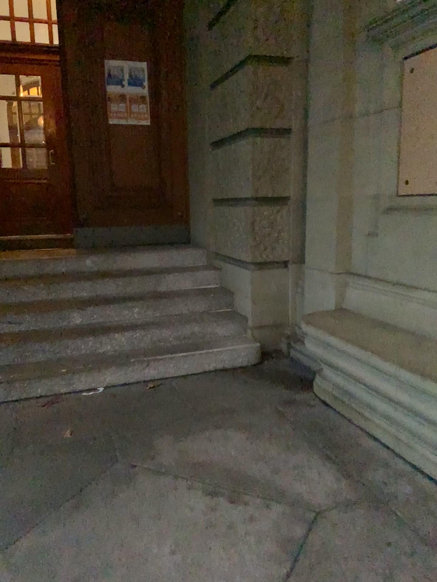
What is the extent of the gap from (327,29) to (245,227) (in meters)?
1.50

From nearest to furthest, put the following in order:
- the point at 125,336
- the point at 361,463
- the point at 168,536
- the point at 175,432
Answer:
the point at 168,536 → the point at 361,463 → the point at 175,432 → the point at 125,336

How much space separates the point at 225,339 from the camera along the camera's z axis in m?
3.81

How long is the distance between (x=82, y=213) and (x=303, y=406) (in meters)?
3.11

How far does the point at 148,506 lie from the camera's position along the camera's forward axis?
198cm

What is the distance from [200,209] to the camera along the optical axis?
16.3ft

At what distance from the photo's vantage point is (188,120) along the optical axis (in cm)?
493

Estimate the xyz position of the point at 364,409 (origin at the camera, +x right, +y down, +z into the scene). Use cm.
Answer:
(79, 68, 261)

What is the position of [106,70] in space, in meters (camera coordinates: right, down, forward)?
(-1.10, -2.14, 4.81)

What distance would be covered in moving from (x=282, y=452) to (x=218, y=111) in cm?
293

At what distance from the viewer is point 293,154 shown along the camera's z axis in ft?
12.4

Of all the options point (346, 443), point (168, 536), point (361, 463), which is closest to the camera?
point (168, 536)

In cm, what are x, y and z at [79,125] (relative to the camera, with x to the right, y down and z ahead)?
(-137, -159, 479)

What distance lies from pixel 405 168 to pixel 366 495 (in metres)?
1.79

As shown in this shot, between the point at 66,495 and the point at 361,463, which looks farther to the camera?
the point at 361,463

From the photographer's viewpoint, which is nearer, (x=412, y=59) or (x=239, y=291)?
(x=412, y=59)

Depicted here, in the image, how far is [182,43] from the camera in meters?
4.88

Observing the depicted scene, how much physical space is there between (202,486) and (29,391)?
1.57 meters

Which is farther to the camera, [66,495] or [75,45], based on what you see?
[75,45]

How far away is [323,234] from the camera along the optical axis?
3402 millimetres

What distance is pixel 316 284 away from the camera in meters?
3.56

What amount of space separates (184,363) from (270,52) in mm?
2399

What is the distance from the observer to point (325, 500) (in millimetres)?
1988
